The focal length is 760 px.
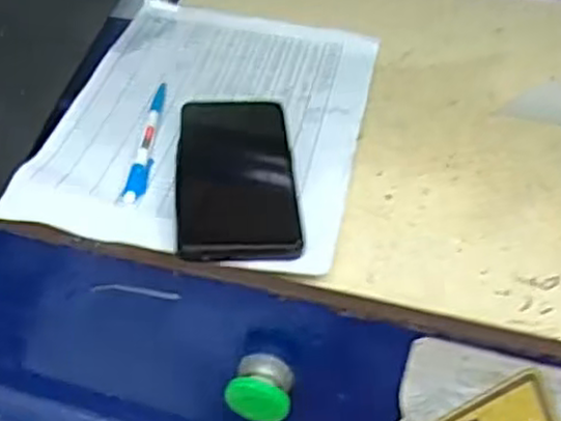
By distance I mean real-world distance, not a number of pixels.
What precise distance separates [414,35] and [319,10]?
91mm

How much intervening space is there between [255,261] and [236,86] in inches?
7.75

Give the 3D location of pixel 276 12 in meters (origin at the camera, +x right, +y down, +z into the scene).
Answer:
(-0.004, -0.176, 0.677)

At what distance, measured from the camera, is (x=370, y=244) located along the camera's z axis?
465mm

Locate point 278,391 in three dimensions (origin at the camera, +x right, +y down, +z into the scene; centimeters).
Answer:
(-0.1, 10.9, 46.1)

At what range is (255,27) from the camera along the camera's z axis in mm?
648

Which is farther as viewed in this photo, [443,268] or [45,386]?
[45,386]

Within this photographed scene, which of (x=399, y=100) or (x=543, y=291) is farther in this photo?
(x=399, y=100)

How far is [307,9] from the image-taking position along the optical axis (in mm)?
682

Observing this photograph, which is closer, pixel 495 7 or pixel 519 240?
pixel 519 240

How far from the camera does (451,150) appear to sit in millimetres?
539

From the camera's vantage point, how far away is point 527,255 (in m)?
0.464

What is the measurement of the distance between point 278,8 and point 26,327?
13.77 inches

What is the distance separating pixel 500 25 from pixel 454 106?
12.7 centimetres

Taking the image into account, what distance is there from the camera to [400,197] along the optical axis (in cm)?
50.1

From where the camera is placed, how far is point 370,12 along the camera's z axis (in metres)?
0.677

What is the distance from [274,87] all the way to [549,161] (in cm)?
20.6

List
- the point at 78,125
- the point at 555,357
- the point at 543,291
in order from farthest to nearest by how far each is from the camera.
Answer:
the point at 78,125
the point at 543,291
the point at 555,357

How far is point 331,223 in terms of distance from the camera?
472mm

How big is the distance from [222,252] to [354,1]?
0.349 m

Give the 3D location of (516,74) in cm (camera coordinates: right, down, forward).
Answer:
(18.5, -10.7, 60.9)

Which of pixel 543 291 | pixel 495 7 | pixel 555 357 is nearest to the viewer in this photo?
pixel 555 357

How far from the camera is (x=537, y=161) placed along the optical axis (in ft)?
1.744
